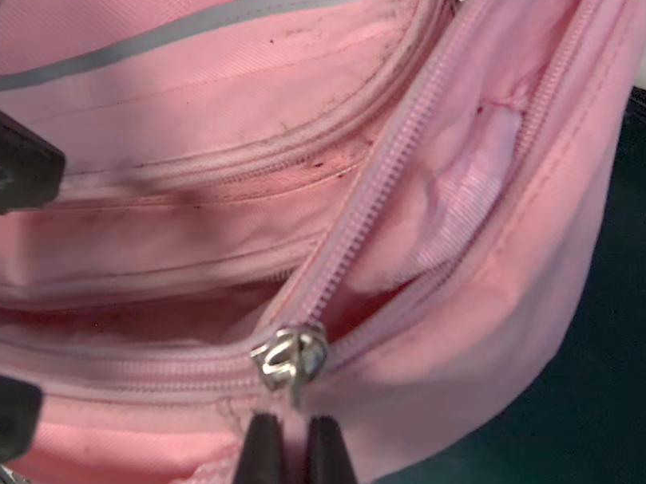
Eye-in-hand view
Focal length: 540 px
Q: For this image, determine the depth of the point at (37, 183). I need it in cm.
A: It's 13.7 centimetres away.
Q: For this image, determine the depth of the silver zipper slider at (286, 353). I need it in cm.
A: It's 10.3 centimetres away.
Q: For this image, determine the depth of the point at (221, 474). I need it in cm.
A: It's 11.8 centimetres away.
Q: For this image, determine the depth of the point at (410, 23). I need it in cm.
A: It's 13.1 centimetres away.
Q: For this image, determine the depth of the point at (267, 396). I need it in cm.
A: It's 10.8 centimetres away.
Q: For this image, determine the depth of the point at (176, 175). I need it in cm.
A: It's 14.3 centimetres away.
